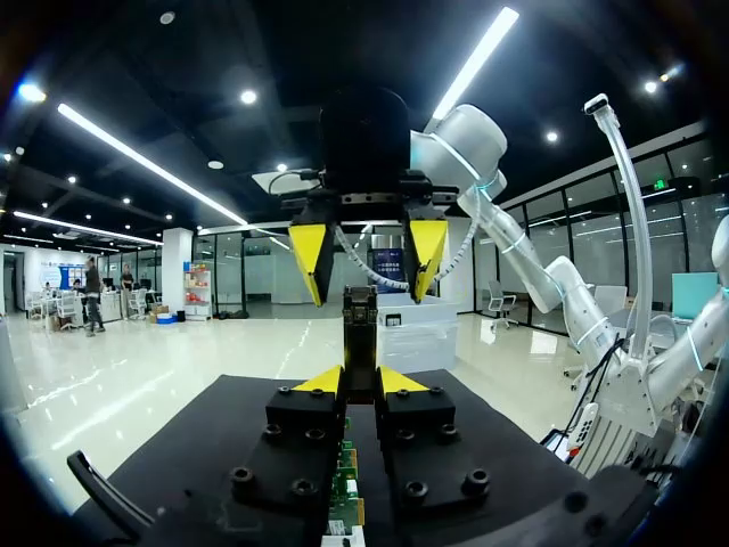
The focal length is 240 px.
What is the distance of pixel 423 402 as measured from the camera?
0.076 m

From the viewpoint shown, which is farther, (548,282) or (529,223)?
(529,223)

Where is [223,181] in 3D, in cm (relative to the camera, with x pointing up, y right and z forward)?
(157.7, -235.5, 322.0)

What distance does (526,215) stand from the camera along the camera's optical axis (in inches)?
146.81

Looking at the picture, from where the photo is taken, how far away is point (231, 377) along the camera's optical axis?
584mm

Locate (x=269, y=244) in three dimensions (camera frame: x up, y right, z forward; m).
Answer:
(0.821, -2.421, 5.590)

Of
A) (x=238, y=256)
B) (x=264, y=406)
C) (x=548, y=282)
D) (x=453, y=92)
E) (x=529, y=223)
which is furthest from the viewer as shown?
(x=238, y=256)

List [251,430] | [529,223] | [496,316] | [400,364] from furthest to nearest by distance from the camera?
1. [496,316]
2. [529,223]
3. [400,364]
4. [251,430]

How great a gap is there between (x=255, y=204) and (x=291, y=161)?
1916 mm

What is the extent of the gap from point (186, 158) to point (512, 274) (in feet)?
20.180

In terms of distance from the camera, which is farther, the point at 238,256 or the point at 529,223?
the point at 238,256

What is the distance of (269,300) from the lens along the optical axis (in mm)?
5552

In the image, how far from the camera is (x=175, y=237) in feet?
14.972

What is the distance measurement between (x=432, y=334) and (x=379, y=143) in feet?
7.838

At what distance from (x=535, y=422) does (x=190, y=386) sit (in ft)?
10.061

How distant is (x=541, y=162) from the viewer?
2.596 m

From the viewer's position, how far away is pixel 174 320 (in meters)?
4.332

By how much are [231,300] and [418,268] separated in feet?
20.221

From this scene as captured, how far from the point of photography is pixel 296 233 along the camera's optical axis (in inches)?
5.86

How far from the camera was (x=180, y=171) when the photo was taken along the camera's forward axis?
8.421ft

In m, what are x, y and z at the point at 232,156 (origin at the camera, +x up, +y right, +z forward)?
(1.642, -1.820, 2.594)

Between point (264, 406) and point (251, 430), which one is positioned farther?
point (264, 406)

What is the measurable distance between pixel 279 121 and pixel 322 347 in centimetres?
306.7
